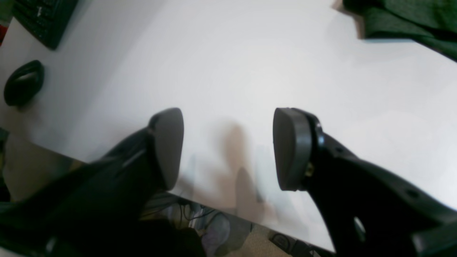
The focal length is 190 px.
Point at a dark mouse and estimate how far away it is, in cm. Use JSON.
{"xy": [23, 82], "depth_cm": 31.8}
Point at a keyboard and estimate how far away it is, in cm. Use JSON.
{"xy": [43, 18], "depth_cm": 33.0}
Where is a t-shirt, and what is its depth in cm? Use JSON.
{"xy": [410, 22], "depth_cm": 13.8}
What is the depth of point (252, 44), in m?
0.19
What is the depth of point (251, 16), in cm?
19.9
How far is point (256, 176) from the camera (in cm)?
16.3
